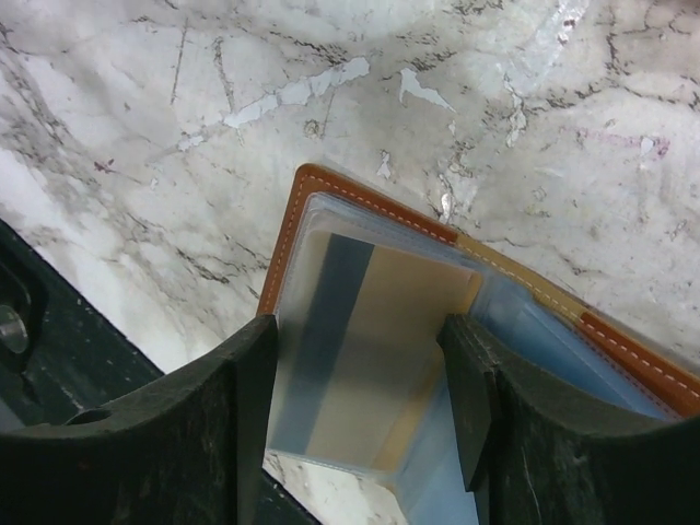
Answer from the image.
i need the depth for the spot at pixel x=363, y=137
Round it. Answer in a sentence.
Along the camera's viewing axis, the spot at pixel x=363, y=137 is 0.15 meters out.
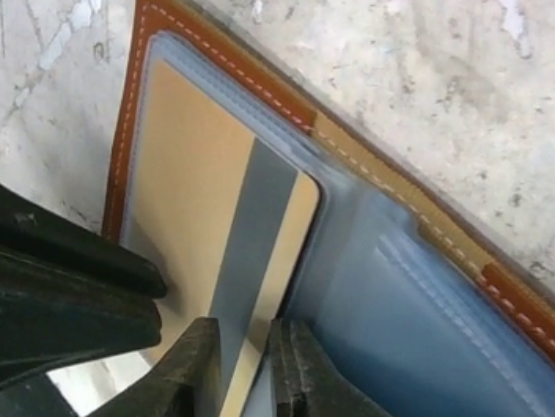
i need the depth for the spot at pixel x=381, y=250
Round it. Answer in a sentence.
Along the camera's viewing axis, the spot at pixel x=381, y=250 is 0.12 meters out.
